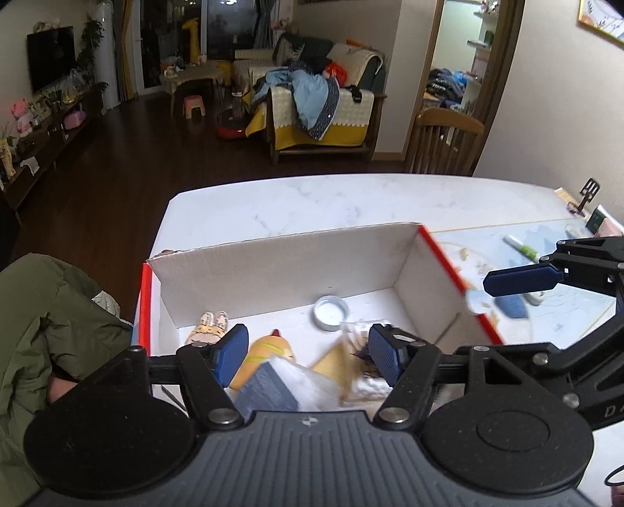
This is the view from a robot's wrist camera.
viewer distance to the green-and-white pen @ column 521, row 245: 46 centimeters
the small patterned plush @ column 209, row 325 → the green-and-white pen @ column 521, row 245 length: 55 centimeters
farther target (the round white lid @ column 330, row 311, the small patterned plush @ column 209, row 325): the round white lid
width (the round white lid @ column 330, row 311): 4 centimeters
